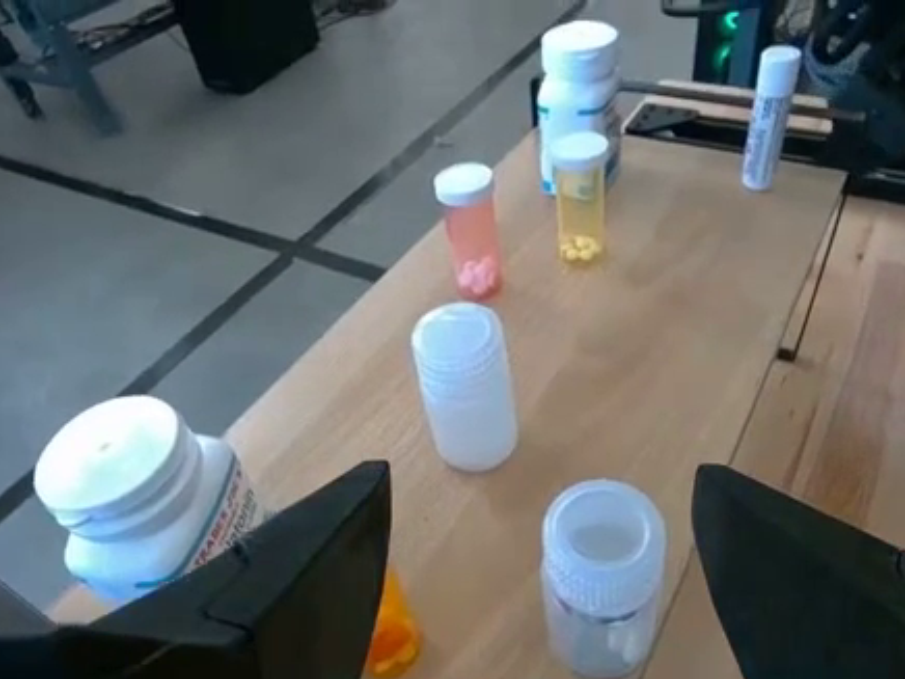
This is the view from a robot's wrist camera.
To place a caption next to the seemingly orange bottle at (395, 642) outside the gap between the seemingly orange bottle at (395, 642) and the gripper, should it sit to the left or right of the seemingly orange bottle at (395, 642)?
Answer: left
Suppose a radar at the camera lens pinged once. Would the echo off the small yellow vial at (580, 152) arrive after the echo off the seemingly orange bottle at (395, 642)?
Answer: yes
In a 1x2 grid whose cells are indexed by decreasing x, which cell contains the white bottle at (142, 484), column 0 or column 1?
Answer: column 1
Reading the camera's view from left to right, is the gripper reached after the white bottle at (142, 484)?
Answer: yes
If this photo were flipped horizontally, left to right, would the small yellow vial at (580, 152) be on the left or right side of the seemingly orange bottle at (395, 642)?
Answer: left
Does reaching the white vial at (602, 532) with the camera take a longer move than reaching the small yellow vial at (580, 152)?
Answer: no
